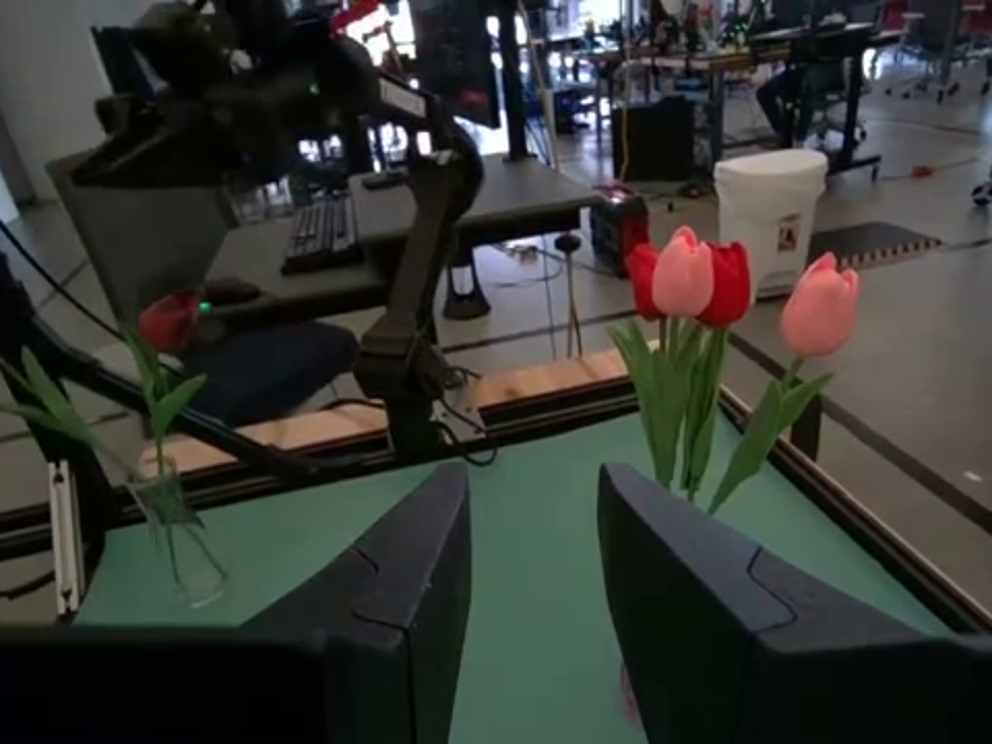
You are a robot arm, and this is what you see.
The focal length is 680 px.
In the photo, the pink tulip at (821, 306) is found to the right of the gripper.
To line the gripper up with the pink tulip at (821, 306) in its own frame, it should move 6 in to the right and 1 in down.
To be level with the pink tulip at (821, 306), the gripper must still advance 8 in.
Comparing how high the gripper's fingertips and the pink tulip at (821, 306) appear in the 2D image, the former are lower.
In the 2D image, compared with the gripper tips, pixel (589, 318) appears higher.
